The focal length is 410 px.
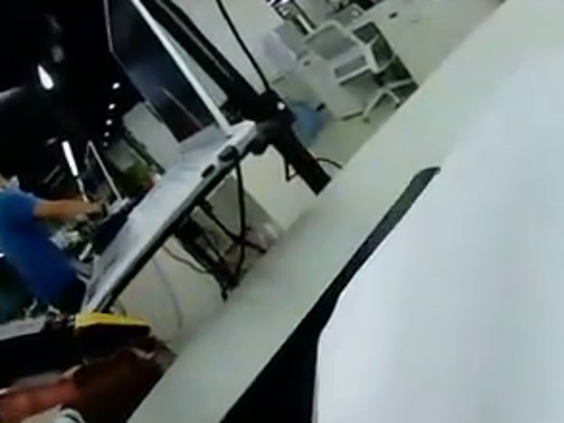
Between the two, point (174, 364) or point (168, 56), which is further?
point (174, 364)

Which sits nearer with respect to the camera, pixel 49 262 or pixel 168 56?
pixel 168 56

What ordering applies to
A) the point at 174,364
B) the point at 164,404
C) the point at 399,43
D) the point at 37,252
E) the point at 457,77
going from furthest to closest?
1. the point at 399,43
2. the point at 37,252
3. the point at 457,77
4. the point at 174,364
5. the point at 164,404

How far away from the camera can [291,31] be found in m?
3.47

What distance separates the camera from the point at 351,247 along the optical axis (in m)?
0.36

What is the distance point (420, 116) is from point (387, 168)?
0.12m

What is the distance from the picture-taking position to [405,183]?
0.38 meters

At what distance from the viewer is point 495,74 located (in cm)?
44.9

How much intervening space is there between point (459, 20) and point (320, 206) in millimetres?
2226

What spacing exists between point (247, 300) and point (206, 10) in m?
4.44

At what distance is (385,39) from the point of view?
9.297 ft

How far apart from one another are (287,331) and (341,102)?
10.917ft

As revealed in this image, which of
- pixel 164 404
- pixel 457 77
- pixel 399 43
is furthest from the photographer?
pixel 399 43

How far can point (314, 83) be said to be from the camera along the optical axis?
136.50 inches

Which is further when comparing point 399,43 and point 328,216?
point 399,43

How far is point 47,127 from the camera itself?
55.25 inches

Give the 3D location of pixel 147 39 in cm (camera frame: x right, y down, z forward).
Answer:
(-14.3, -18.8, 39.3)

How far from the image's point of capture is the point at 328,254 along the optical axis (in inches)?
14.71

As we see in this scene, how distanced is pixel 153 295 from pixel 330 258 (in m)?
1.52

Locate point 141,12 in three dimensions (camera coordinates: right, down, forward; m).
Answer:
(-0.136, -0.198, 0.348)

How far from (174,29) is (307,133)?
11.251 feet

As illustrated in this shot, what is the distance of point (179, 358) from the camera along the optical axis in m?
0.42

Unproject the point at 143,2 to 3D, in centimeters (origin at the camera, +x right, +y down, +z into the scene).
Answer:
(-19.3, -29.9, 49.6)
